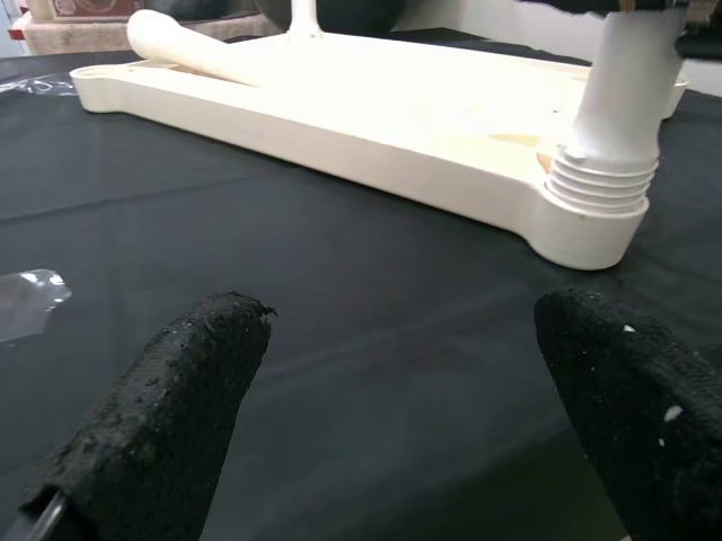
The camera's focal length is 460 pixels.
- Which has more distance from the camera: the surface at (499,37) or the surface at (301,250)?
[A] the surface at (301,250)
[B] the surface at (499,37)
- B
- From the camera, how far is the surface at (177,228)?
[A] 16.2 cm
[B] 29.4 cm
- B
- Less than 60 cm between the lens and the surface at (558,203)?
[A] No
[B] Yes
- B
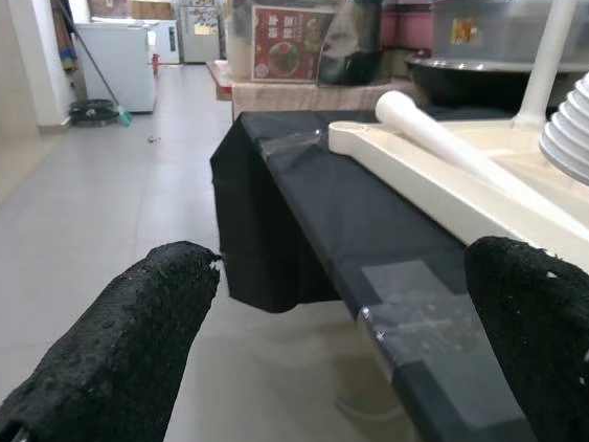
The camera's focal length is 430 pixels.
- Which has more distance from the camera: the surface at (481,42) or the surface at (69,345)?
[A] the surface at (69,345)
[B] the surface at (481,42)
- B
- From the camera, how far is the surface at (528,350)?
[A] 7.6 cm
[B] 11.6 cm
- A
- Less than 90 cm between the lens and the surface at (431,270)?
[A] No
[B] Yes
- B
